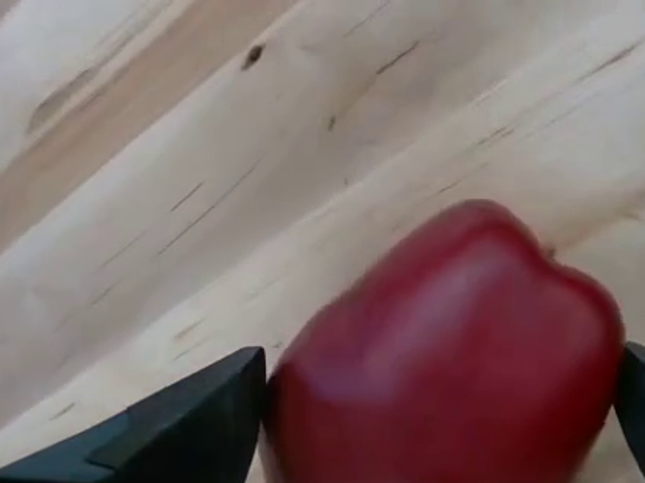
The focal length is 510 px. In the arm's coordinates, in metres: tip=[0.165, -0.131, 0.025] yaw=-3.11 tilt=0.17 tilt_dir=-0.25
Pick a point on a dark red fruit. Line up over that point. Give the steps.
Dark red fruit: pixel (440, 381)
Where the gripper would land: (448, 367)
Gap right in the picture ≈ 0.000 m
Gap up in the picture ≈ 0.005 m, ignoring height (the point only appears below the landing spot because of the viewpoint)
Picture right, in the arm's axes = (cos(yaw), sin(yaw)) = (cos(-3.11), sin(-3.11)) = (-1.000, -0.032)
Picture up, in the arm's axes = (-sin(yaw), cos(yaw)) = (0.032, -1.000)
Move = gap right · picture right + gap up · picture up = 0.000 · (-1.000, -0.032) + 0.005 · (0.032, -1.000) = (0.000, -0.005) m
Target = tip + move = (0.165, -0.131) + (0.000, -0.005) = (0.165, -0.136) m
Distance to move = √(0.000² + (-0.005)²) = 0.005 m
Already lined up (within 0.02 m)? 0.005 < 0.02, so yes
